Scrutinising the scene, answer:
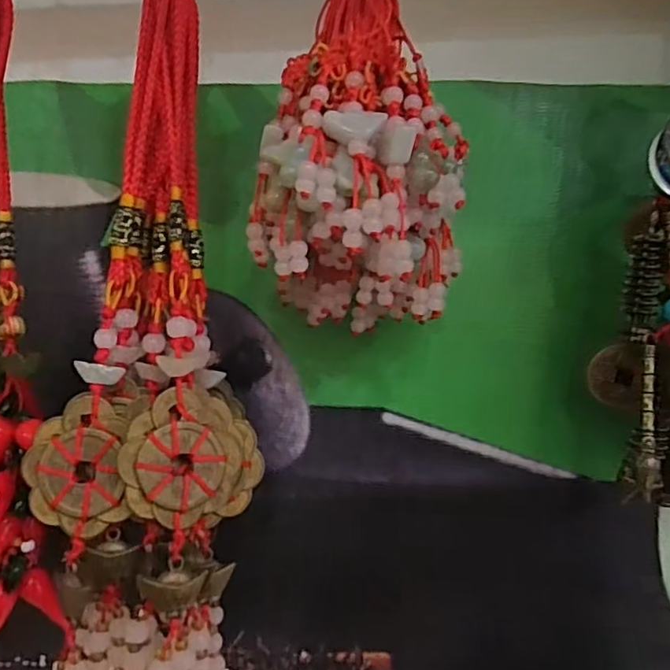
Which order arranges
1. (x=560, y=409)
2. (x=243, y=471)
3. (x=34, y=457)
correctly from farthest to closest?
(x=560, y=409) → (x=243, y=471) → (x=34, y=457)

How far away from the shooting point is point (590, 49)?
23.1 centimetres

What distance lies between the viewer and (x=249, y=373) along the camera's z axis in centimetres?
23.5

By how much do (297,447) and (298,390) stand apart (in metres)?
0.02

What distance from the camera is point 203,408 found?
0.17 meters

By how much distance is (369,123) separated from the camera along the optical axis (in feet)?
0.49

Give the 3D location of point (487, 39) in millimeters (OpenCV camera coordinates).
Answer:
(60, -116, 236)

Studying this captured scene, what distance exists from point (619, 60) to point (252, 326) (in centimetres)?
17.2

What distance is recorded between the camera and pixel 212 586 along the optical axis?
0.18 metres

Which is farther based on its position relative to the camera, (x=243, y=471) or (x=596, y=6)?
(x=596, y=6)

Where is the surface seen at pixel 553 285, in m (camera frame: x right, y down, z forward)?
(0.084, -0.019, 0.230)

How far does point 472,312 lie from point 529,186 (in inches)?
2.11

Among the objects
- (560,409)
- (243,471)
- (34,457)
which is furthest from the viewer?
(560,409)

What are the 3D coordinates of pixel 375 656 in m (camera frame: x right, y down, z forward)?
(0.016, 0.127, 0.233)

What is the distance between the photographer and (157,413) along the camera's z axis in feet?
0.53

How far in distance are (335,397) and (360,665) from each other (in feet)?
0.35

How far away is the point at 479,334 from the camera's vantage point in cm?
23.3

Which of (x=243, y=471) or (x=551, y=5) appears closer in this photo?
(x=243, y=471)

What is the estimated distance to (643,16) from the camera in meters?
0.23

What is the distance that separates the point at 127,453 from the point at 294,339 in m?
0.09

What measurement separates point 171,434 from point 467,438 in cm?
12.0

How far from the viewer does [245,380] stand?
0.23 metres

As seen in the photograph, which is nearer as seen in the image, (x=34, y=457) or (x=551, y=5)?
(x=34, y=457)
